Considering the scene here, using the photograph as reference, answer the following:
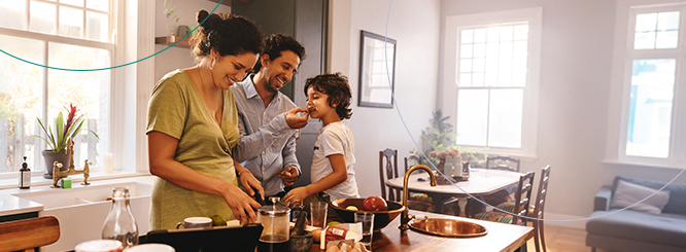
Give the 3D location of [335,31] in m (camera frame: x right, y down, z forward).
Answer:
(-0.05, -0.56, 2.64)

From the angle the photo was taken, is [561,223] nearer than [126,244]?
No

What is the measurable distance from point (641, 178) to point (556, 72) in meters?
0.34

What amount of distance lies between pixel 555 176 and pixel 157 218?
42.4 inches

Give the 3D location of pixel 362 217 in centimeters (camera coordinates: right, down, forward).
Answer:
(5, 23, 110)

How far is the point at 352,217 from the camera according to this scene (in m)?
1.23

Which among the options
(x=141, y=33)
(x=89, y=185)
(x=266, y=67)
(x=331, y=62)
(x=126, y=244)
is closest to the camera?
(x=126, y=244)

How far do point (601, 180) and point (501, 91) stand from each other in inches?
13.5

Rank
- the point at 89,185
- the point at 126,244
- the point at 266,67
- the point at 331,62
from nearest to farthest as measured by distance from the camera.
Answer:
the point at 126,244, the point at 266,67, the point at 89,185, the point at 331,62

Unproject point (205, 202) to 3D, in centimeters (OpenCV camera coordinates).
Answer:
(-37, 21, 121)

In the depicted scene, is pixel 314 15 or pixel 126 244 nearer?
pixel 126 244

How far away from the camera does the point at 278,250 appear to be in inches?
38.7

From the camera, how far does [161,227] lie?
3.87 ft

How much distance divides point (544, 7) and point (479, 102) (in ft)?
1.02

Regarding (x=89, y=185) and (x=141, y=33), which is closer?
(x=141, y=33)

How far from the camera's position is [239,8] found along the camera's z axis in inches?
100

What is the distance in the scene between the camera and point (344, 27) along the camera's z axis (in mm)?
2709

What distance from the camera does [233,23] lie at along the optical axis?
120 cm

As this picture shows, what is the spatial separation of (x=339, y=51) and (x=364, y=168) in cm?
73

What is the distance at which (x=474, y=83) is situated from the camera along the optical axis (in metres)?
1.34

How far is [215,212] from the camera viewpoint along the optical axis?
4.03 ft

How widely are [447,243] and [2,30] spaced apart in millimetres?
1081

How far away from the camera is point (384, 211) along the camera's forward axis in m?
1.22
